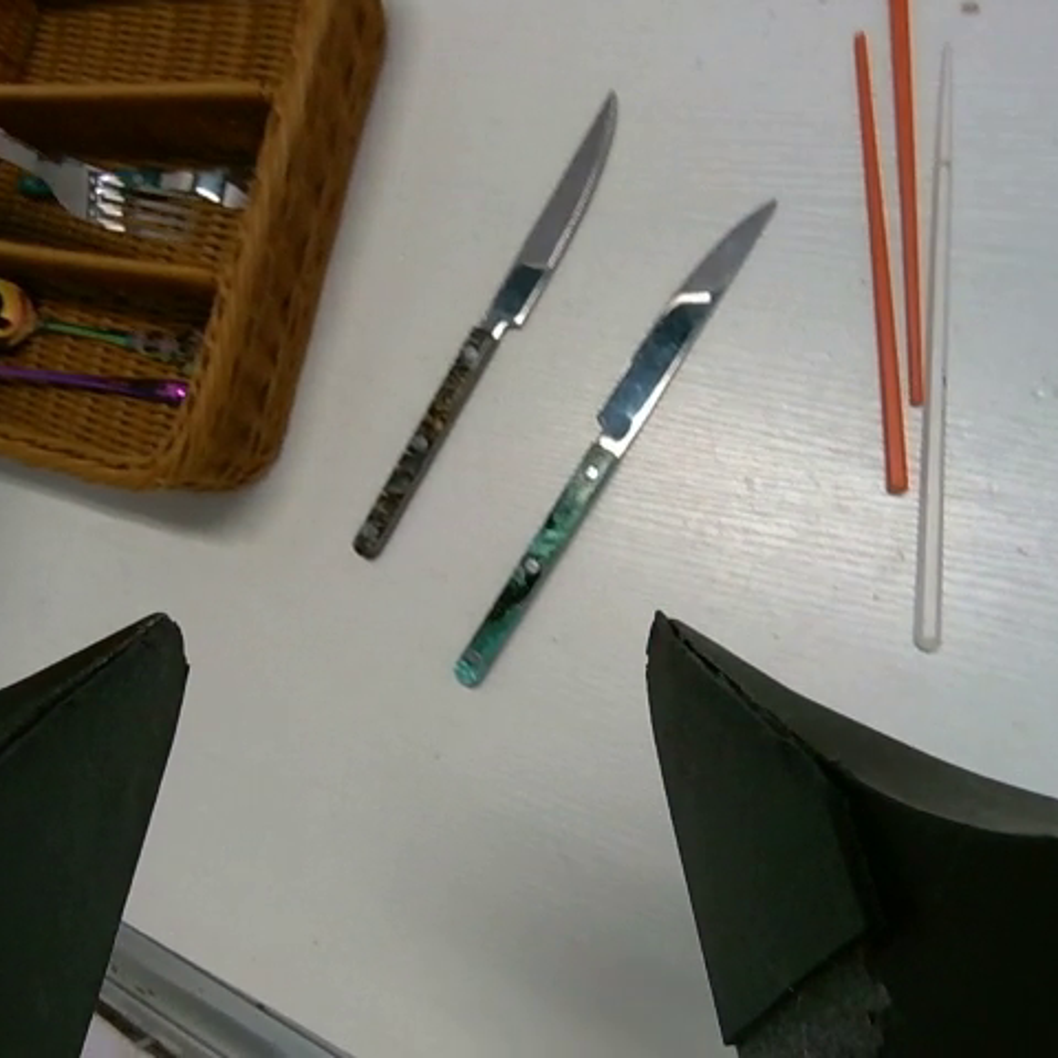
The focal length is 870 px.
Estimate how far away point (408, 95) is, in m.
0.43
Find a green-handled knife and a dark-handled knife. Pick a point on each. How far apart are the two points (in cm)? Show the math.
Green-handled knife: pixel (697, 298), depth ≈ 35.6 cm
Dark-handled knife: pixel (554, 230), depth ≈ 38.4 cm
Difference across the image ≈ 6.8 cm
Depth difference = 38.4 − 35.6 = 2.8 cm
Total distance = √(difference across the image² + depth difference²) = √(6.8² + 2.8²) = 7.4 cm
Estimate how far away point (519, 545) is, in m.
0.37
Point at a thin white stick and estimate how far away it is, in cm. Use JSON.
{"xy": [942, 208], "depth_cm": 32.3}
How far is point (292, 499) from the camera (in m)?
0.42
